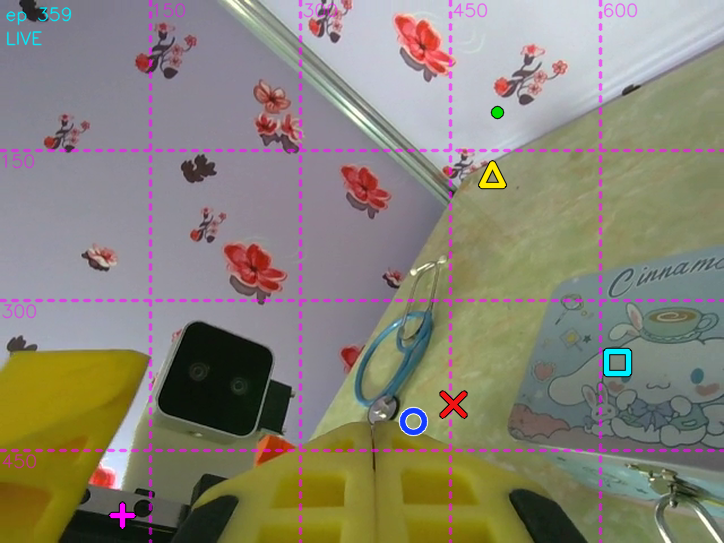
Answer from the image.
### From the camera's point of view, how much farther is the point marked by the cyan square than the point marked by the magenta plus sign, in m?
0.109

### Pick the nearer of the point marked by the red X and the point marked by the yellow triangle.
point marked by the red X

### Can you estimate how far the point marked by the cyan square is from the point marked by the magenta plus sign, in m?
0.248

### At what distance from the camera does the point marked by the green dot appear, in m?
0.736

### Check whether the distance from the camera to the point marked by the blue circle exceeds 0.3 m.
Yep

